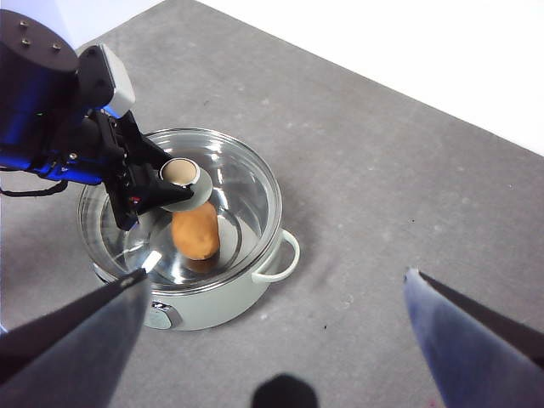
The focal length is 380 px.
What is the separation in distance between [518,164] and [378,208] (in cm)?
30.0

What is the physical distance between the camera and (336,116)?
30.48 inches

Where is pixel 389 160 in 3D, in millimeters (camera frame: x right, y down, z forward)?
(206, -79, 714)

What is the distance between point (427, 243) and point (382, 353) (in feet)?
0.648

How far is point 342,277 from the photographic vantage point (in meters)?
0.575

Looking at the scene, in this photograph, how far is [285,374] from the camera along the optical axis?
0.494m

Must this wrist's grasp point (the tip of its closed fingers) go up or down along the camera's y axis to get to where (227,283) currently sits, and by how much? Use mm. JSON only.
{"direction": "down", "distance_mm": 63}

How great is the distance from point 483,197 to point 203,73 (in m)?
0.607

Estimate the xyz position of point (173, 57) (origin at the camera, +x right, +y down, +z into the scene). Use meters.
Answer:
(-0.234, -0.324, 0.857)

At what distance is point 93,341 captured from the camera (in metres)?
0.094

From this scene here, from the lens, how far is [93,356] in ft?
0.311

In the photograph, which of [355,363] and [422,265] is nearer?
[355,363]

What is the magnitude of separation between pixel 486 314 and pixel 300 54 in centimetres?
87.4

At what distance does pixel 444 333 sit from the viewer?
0.107 metres

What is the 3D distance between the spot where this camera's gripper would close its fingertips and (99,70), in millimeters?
248

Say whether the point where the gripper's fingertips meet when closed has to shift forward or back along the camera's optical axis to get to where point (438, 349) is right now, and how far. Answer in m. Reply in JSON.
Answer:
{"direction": "back", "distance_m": 0.024}

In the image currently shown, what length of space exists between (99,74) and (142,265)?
29.4cm

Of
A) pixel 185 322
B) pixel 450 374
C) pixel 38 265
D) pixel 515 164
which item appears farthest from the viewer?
pixel 515 164

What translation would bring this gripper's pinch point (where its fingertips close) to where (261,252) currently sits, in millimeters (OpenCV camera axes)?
(-20, 31, 306)

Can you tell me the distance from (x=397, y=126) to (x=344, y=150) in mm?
133

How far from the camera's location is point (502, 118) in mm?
738

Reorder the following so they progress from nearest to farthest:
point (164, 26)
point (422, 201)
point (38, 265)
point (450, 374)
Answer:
point (450, 374) → point (38, 265) → point (422, 201) → point (164, 26)

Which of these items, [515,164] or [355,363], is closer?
[355,363]

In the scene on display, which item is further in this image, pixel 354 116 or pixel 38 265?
pixel 354 116

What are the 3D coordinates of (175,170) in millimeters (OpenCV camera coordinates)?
(-115, -36, 426)

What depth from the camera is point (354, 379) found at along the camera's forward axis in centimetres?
49.5

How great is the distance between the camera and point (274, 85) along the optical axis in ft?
2.691
